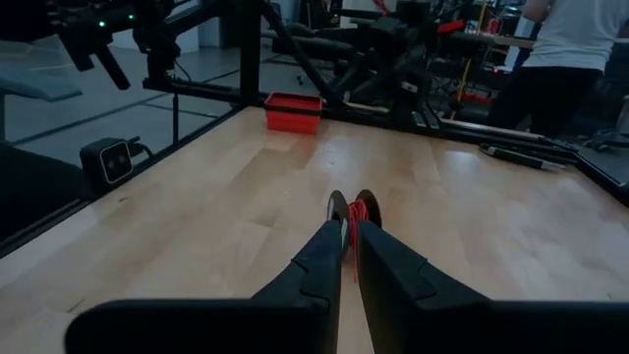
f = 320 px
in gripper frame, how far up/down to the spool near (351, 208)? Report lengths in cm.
Down by 7.7cm.

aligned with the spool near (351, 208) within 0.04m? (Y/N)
N.

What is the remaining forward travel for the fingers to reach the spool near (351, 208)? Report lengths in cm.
17.7cm.

